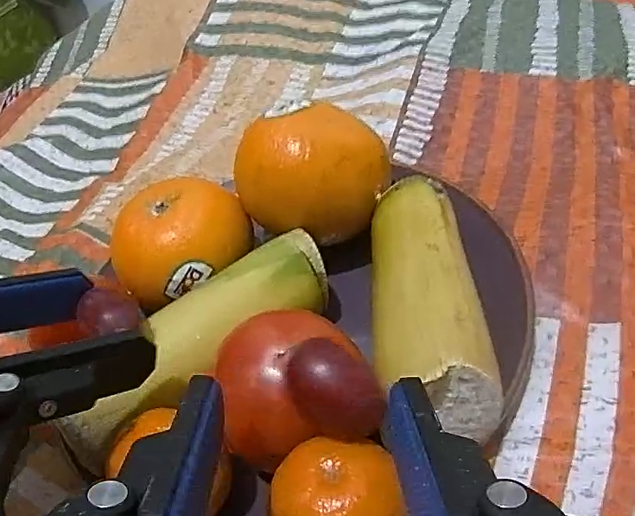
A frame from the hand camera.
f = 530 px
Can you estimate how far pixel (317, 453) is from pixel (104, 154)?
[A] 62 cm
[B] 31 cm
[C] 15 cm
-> [B]
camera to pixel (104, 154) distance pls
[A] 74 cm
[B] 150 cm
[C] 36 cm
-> [C]
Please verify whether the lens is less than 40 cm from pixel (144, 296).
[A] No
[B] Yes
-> [B]
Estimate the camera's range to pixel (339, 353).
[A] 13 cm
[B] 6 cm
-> [A]
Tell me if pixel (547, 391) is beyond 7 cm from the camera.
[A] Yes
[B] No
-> [A]
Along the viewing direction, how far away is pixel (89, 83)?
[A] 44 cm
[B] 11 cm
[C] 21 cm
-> [A]
